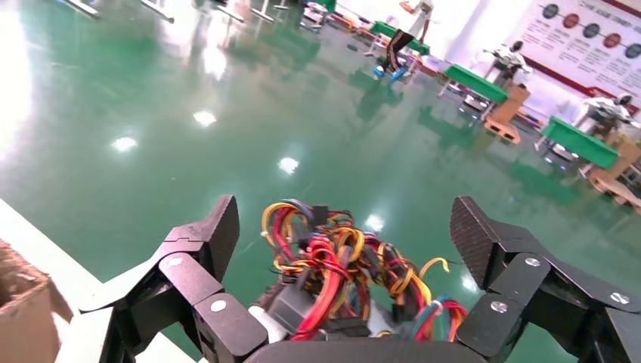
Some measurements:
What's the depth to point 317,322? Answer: 258 millimeters
